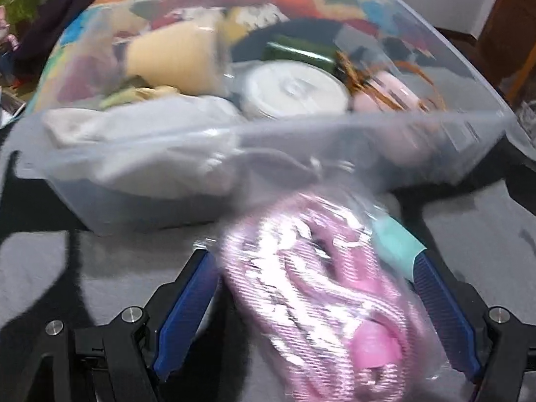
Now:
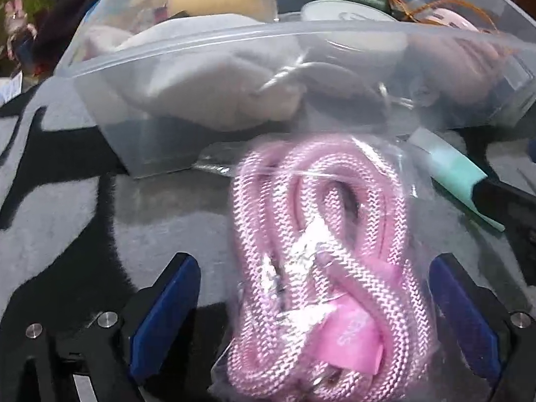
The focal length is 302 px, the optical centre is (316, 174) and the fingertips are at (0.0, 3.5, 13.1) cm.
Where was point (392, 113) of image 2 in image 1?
[328, 179]
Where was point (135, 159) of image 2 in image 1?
[96, 218]
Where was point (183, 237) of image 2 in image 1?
[140, 292]
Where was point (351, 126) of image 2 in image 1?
[290, 187]
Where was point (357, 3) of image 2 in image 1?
[306, 64]
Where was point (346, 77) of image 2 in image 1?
[280, 156]
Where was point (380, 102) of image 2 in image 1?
[313, 174]
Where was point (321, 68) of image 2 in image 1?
[254, 153]
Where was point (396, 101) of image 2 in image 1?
[335, 164]
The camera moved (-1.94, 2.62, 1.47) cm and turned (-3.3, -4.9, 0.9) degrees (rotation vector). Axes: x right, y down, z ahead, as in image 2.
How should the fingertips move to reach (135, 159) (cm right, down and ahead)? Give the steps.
In image 1: (96, 218)
Lens distortion: too large to triangulate
Estimated depth: about 12.1 cm
Right of the camera: about -8.3 cm
Down from the camera: about -0.7 cm
From the fingertips = (right, down, depth) - fingertips = (-8.3, -0.7, 12.1) - (0.0, 3.5, 13.1) = (-8.3, -4.2, -1.0) cm
Is that point where the fingertips would close? no
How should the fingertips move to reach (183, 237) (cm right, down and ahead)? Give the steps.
In image 1: (140, 292)
Lens distortion: too large to triangulate
Estimated depth: about 11.9 cm
Right of the camera: about -5.7 cm
Down from the camera: about 2.7 cm
From the fingertips = (right, down, depth) - fingertips = (-5.7, 2.7, 11.9) - (0.0, 3.5, 13.1) = (-5.7, -0.8, -1.2) cm
Is that point where the fingertips would close? no
